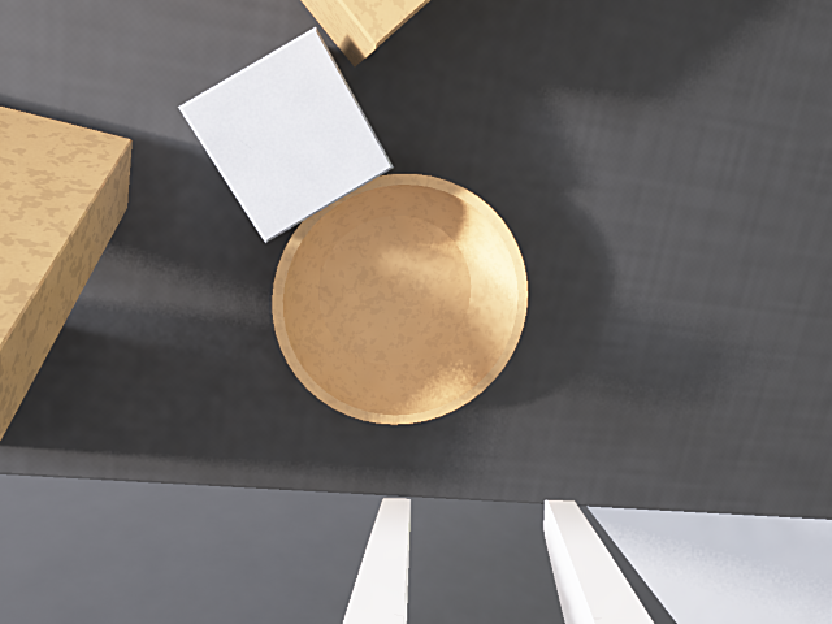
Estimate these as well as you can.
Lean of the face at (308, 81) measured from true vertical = 90°
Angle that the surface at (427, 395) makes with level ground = 61°
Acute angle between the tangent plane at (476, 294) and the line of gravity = 54°
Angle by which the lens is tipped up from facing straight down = 18°
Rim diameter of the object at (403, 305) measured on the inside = 7.9 cm
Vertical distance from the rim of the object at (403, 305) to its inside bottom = 1.8 cm
